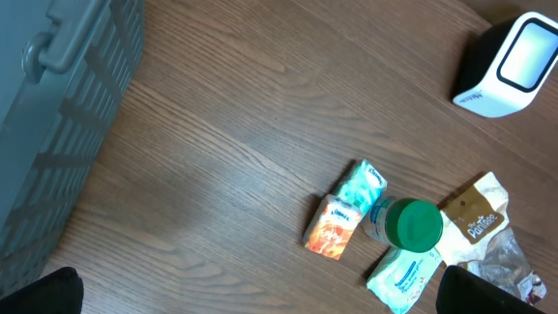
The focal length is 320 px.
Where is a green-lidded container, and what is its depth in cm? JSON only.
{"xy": [404, 225], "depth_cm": 37.7}
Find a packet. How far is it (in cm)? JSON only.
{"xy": [475, 217], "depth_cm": 46.9}
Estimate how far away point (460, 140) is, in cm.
49.5
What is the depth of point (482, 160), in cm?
50.3
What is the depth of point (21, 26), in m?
0.343
